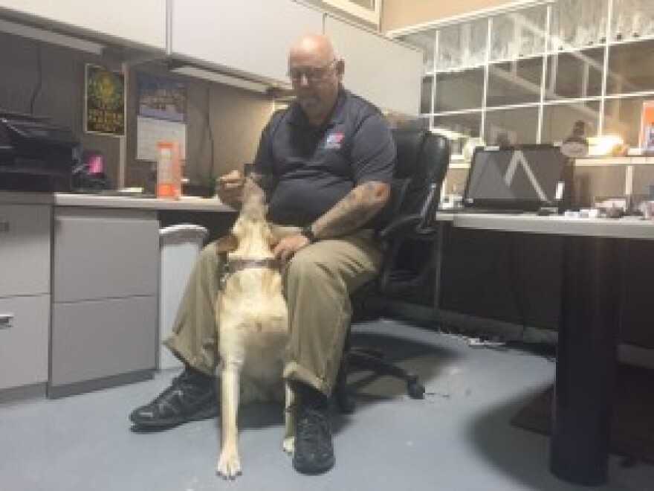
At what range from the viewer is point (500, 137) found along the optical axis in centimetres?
291

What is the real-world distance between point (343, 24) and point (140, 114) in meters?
1.14

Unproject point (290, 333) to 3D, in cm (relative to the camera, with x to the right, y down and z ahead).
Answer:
(-9, 23, 139)

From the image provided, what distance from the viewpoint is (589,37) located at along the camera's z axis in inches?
106

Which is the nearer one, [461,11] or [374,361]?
[374,361]

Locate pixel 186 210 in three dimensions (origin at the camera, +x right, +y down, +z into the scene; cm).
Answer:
(-53, -13, 201)

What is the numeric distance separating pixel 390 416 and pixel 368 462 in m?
0.32

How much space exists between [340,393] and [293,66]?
3.30ft

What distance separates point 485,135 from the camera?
3092mm

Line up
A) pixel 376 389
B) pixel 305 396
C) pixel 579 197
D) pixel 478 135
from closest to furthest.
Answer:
pixel 305 396 → pixel 376 389 → pixel 579 197 → pixel 478 135

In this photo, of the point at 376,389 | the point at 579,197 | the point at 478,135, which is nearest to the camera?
the point at 376,389

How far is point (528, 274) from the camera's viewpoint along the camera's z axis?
271 centimetres

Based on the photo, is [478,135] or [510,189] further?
[478,135]

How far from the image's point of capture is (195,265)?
1.61 m

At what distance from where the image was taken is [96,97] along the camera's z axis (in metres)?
2.21

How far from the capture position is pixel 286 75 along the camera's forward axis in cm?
255

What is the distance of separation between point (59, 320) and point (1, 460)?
466mm

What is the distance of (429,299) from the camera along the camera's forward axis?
3.10m

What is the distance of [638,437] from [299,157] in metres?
1.28

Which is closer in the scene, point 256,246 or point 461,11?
point 256,246

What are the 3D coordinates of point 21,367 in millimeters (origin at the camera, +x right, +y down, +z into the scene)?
(-890, 354, 1570)

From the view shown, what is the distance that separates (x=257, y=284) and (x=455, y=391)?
2.94ft

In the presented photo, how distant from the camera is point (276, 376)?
153 centimetres
